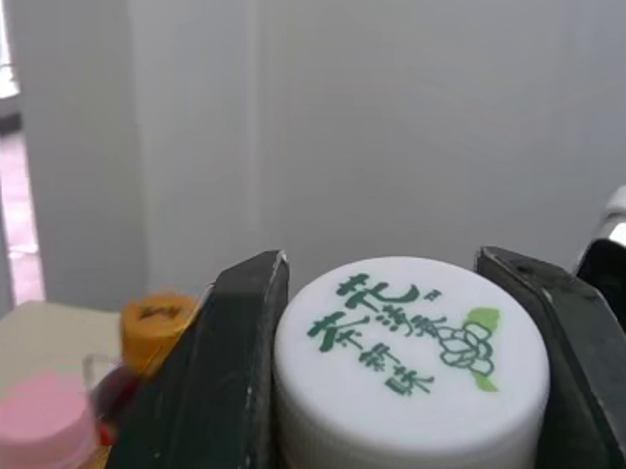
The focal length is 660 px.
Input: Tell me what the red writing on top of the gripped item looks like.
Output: The writing on top is green, not red, and consists of Chinese characters.
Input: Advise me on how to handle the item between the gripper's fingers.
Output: Grip it firmly by its sides but without squeezing too hard, and keep it level while moving it.
Input: Find the distance between the spot at pixel (241, 404) and the camera. Answer in a sentence.
Output: Judging by eye, the spot at pixel (241, 404) is 6.4 centimeters from the camera.
Input: Say the depth of the white cap seen at (410, 364). Answer in a sentence.
Output: The estimated depth of the white cap seen at (410, 364) from the camera is 7.2 centimeters.
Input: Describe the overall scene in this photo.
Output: A white cap printed with green Chinese characters and a flower drawing is held between two dark gripper fingers. Behind it to the left are a pink cap and an orange cap, slightly blurred. The background is mostly a plain grey surface.
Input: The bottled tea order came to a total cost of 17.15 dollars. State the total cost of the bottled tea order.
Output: The bottled tea order cost 17.15 dollars in total.
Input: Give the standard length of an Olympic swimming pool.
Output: 50 metres
